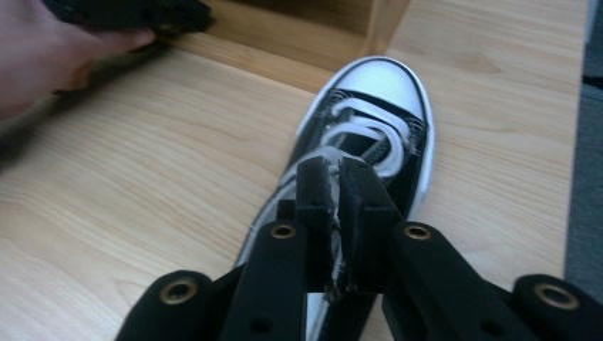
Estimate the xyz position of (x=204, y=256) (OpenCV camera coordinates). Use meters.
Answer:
(-0.063, 0.056, 0.201)

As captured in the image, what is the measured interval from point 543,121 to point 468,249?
5.15 inches

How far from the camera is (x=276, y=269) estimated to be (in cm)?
6.1

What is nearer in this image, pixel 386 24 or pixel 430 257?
pixel 430 257

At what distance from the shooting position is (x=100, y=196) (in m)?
0.226

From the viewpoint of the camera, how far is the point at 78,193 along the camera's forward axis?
228mm

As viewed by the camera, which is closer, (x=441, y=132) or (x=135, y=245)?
(x=135, y=245)

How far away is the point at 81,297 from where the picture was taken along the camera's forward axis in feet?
0.630

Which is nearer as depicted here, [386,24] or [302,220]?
[302,220]

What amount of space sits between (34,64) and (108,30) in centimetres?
5.5

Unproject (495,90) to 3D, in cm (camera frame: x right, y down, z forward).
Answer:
(16.5, -6.8, 25.8)

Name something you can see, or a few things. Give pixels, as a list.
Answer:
- sneaker (377, 107)

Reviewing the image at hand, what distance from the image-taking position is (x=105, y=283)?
19.5 centimetres

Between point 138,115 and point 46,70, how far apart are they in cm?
6.7

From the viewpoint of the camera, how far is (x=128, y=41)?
244 millimetres

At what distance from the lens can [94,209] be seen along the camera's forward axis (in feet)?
0.726

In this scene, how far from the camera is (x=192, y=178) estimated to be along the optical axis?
0.754 feet

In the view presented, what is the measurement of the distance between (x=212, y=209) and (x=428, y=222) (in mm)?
148
